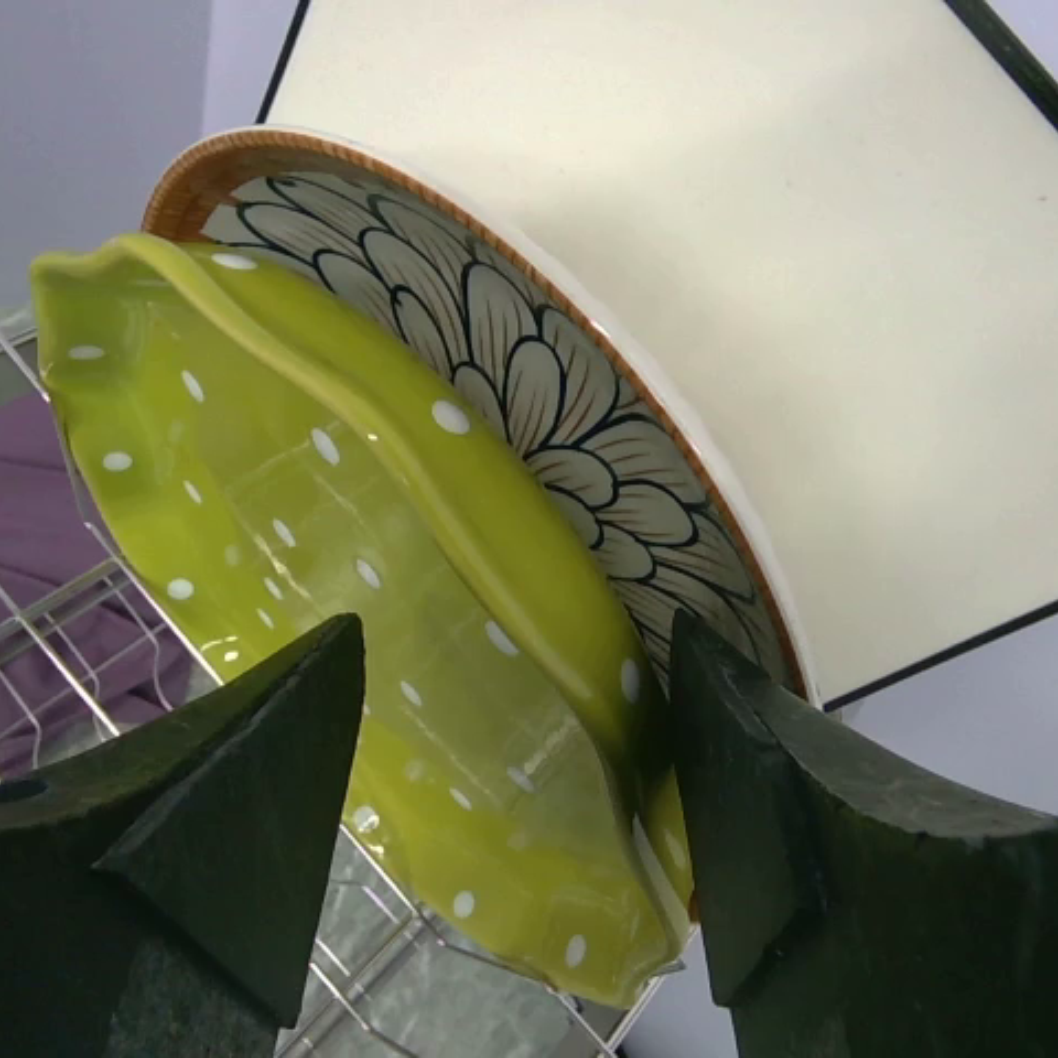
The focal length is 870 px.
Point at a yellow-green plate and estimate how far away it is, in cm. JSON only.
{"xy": [287, 474], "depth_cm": 21.3}
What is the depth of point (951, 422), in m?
0.17
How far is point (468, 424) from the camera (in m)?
0.15
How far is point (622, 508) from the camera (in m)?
0.19
